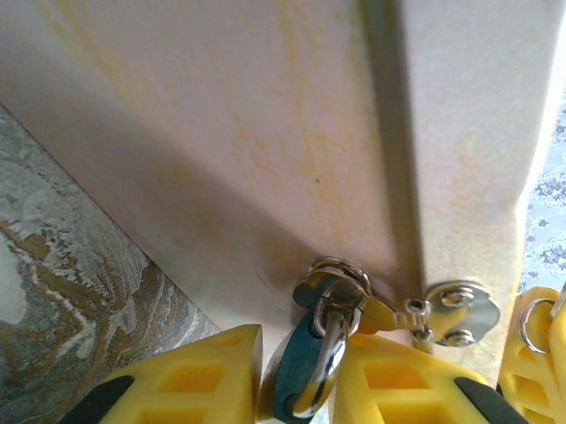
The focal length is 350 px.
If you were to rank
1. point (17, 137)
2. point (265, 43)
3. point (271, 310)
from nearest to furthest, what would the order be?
1. point (265, 43)
2. point (17, 137)
3. point (271, 310)

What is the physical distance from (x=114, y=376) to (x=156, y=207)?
0.117ft

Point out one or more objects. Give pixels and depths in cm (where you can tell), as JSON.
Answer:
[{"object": "thin silvery shackle", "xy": [331, 360], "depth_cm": 7.0}, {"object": "round silvery hasp plate", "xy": [460, 309], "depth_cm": 6.8}, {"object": "small metal ring", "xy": [340, 269]}]

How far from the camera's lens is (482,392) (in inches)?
2.32

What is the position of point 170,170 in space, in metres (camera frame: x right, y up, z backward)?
(-0.022, 0.008, -0.069)

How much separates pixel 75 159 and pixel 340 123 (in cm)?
5.6

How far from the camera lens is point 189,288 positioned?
106 mm

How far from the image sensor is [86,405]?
0.056 m

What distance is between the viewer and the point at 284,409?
71 millimetres

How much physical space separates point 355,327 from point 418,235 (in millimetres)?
24

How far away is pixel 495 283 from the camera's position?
2.56 inches

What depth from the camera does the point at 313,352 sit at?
0.072 metres

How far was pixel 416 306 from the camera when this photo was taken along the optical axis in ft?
0.234

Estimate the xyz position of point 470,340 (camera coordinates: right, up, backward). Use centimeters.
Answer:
(3.9, -2.6, -7.0)

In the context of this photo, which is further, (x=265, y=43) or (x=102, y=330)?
(x=102, y=330)

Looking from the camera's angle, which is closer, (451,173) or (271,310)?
(451,173)

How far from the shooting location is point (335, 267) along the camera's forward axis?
0.073 metres

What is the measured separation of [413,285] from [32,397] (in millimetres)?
81
